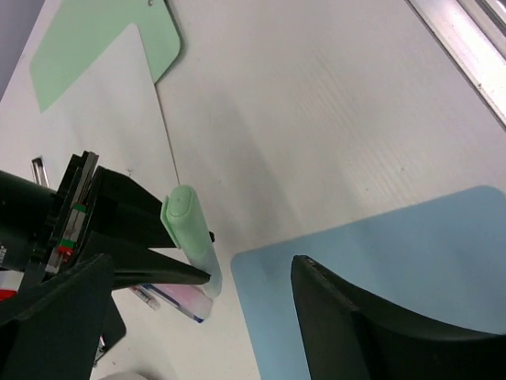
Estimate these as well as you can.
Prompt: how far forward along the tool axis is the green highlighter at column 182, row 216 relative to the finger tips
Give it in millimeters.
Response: 34 millimeters or so.

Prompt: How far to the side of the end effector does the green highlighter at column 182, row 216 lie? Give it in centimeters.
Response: From here, 1.0 centimeters to the left.

